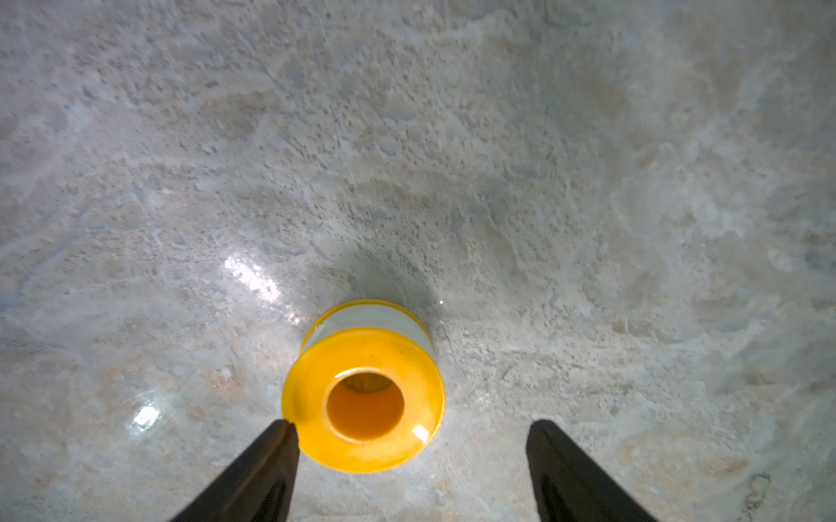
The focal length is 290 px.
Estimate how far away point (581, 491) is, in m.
0.07
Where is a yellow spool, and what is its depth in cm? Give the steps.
Location: (375, 352)
Opposite edges: (282, 409), (437, 367)
Size in the image = √((437 − 282)² + (409 − 367)²) = 161 px
True size ≈ 5.4 cm
Depth = focal length × true size / size in the image = 290 × 5.4 / 161 = 9.7 cm
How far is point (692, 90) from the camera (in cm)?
11.0
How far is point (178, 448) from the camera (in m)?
0.14
